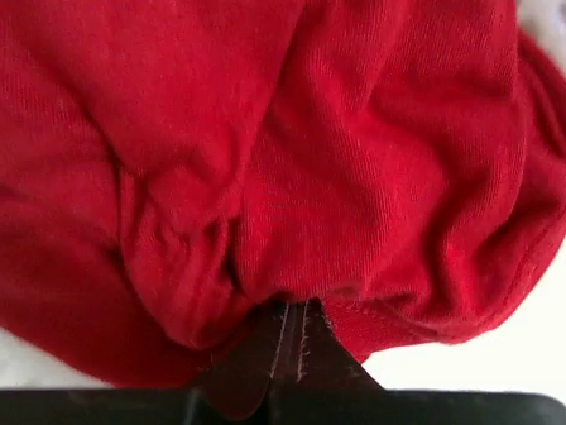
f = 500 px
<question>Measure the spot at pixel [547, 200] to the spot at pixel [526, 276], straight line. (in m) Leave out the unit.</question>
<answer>0.022</answer>
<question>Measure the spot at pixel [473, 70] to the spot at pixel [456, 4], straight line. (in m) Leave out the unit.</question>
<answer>0.016</answer>
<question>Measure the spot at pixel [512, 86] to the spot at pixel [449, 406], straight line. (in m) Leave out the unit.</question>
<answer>0.109</answer>
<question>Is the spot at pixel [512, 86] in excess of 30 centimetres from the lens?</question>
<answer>nope</answer>
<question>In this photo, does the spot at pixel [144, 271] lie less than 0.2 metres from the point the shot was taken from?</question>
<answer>yep</answer>
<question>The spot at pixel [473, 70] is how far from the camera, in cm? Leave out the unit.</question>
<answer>11.8</answer>
